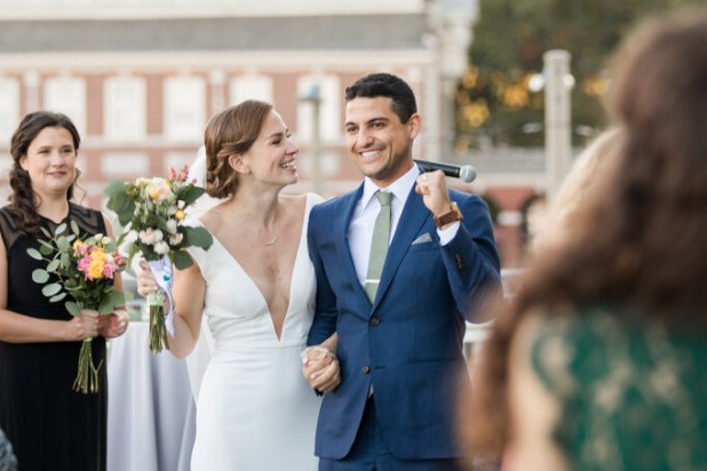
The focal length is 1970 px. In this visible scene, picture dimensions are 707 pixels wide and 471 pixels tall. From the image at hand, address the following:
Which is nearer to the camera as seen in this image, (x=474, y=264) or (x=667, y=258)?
(x=667, y=258)

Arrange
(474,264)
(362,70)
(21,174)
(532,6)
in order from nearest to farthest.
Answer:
(474,264)
(21,174)
(362,70)
(532,6)

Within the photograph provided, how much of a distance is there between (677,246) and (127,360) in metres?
5.08

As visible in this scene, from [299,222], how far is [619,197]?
3497mm

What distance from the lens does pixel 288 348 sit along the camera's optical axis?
6259mm

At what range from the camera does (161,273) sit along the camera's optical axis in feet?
20.9

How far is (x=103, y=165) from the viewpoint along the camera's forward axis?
49.6 meters

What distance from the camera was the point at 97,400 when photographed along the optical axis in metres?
6.93

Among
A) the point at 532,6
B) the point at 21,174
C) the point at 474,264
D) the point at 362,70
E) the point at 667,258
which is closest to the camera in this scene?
the point at 667,258

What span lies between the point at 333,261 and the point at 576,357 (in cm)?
307

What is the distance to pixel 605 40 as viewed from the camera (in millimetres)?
60352

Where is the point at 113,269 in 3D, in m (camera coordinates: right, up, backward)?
(-0.80, -0.11, -6.60)

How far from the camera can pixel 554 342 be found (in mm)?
2947

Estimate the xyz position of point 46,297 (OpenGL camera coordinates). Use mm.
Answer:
(-1064, -216, -6810)

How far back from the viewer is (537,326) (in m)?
2.99

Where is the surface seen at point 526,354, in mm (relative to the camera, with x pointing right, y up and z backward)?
(261, -180, -2991)

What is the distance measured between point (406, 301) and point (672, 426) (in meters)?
2.90

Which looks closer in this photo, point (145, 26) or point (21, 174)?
point (21, 174)

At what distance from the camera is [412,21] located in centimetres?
4990

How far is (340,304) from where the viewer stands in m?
5.93

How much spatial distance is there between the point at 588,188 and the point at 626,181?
6.30ft

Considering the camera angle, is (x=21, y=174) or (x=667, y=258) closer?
(x=667, y=258)

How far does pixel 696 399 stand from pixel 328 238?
3185mm
